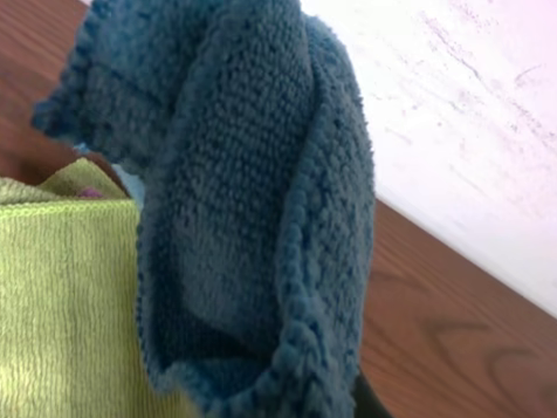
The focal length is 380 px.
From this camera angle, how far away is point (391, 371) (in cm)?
33.4

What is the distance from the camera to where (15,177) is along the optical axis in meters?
0.247

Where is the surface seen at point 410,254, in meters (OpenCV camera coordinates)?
(0.139, 0.048, 0.392)

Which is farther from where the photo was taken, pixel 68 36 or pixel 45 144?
pixel 68 36

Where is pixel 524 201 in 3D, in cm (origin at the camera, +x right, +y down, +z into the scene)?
(26.1, -0.7, 38.5)

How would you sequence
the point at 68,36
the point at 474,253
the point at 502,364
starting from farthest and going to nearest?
1. the point at 474,253
2. the point at 502,364
3. the point at 68,36

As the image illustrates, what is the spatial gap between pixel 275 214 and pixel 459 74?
0.962ft

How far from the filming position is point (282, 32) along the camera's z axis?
0.266ft

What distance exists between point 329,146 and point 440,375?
361 mm

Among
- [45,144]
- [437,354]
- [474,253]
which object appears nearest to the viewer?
[45,144]

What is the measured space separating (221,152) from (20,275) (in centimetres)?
20.4

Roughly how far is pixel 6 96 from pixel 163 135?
0.240m

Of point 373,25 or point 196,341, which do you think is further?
point 373,25

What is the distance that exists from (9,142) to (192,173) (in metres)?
0.231

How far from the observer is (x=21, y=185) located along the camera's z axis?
23.9 centimetres

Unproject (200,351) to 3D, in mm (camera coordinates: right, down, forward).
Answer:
(-18, 34, 91)

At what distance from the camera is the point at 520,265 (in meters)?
0.455

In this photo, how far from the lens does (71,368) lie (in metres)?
0.223

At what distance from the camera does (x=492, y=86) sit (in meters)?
0.306

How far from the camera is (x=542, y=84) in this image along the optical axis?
11.58 inches

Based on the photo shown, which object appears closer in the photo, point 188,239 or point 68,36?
point 188,239

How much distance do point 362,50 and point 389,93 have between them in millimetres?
47

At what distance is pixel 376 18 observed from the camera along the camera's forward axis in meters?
0.293
